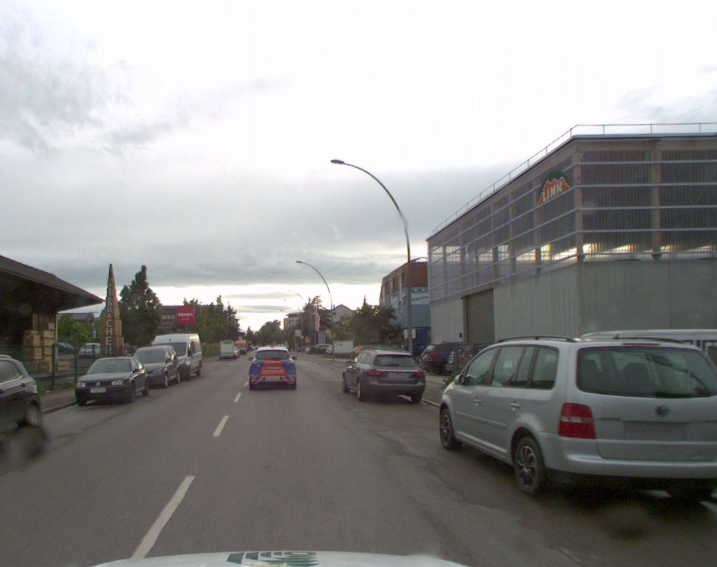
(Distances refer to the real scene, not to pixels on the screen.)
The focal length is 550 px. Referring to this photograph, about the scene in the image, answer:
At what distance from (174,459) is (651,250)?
3110cm

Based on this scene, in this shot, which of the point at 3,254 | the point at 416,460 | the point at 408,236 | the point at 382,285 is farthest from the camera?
the point at 382,285

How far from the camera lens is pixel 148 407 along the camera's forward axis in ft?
45.5

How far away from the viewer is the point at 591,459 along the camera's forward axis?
518 cm

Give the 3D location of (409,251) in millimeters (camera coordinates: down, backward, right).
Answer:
(-1364, -25922, 2051)

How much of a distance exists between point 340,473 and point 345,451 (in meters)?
1.44

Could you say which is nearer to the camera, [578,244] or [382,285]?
[578,244]

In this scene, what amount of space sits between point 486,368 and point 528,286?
3157 cm

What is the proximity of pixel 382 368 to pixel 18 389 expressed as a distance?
9034mm

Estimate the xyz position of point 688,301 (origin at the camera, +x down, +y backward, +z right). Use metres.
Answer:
(1.18, -32.51, 16.98)

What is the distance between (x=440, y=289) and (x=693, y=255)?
1063 inches

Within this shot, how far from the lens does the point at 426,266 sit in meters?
68.5

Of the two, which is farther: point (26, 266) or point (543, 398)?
point (26, 266)

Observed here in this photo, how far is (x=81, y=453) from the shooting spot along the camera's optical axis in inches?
288

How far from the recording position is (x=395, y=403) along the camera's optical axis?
1473 centimetres

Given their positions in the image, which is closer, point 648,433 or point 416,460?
point 648,433

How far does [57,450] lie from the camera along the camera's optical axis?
7.82 m

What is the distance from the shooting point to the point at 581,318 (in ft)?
104

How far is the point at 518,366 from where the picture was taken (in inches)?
251

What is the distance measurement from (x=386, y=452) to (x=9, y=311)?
1582 inches

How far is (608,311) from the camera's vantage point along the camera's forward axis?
31.7 metres

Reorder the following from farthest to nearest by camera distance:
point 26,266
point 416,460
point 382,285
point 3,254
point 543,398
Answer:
point 382,285 > point 26,266 > point 3,254 > point 416,460 > point 543,398

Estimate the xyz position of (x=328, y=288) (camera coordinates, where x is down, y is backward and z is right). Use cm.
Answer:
(52, -5537, -337)
